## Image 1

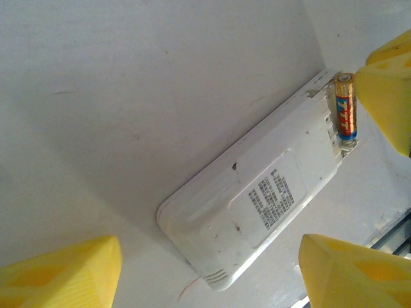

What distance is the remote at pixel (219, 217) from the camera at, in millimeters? I'd say 104mm.
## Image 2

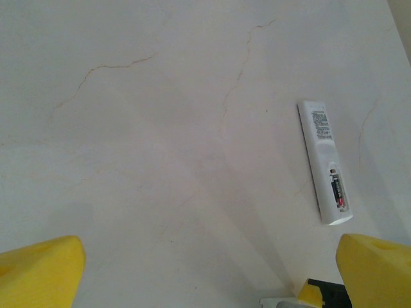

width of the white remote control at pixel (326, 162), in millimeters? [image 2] My estimate is 45mm.
